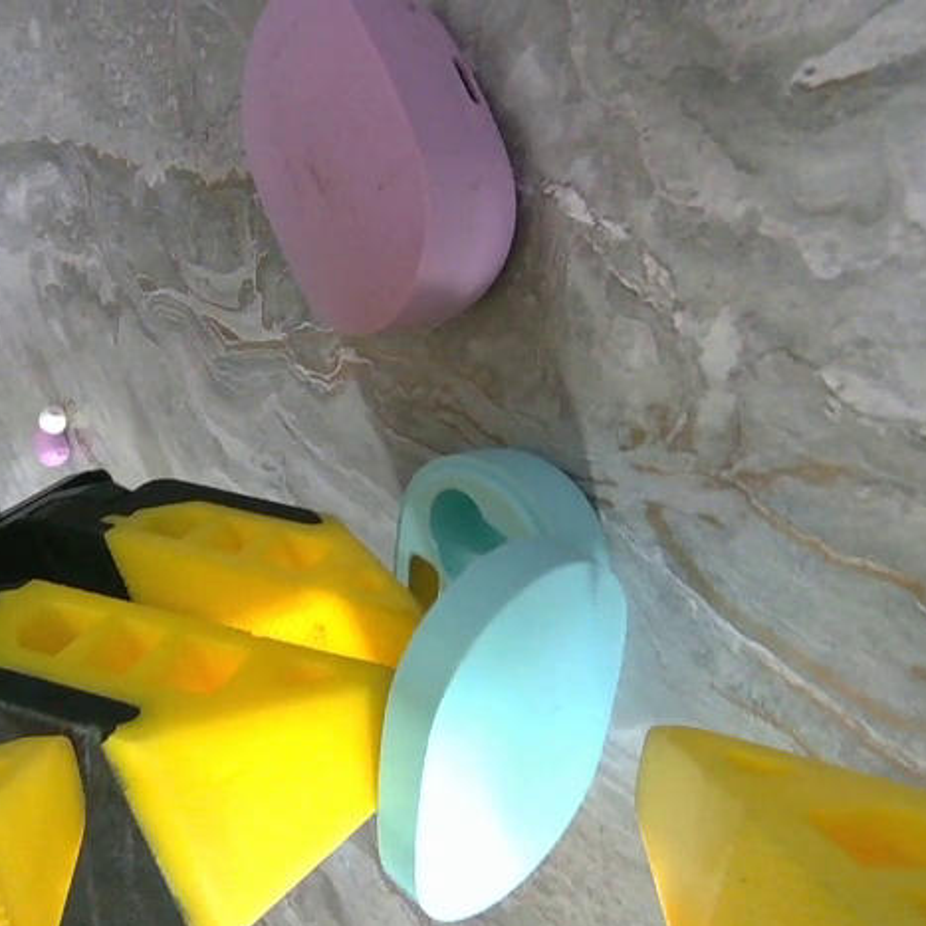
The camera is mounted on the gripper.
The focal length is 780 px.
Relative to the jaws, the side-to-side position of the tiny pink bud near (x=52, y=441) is 140 mm left.
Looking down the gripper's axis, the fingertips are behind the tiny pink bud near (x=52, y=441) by 265 mm.
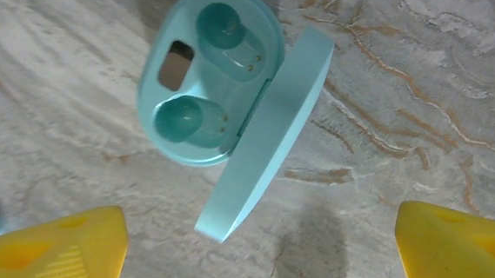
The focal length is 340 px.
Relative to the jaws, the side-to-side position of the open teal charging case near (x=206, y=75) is 17 mm left.
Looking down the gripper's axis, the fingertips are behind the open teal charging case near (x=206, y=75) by 28 mm.
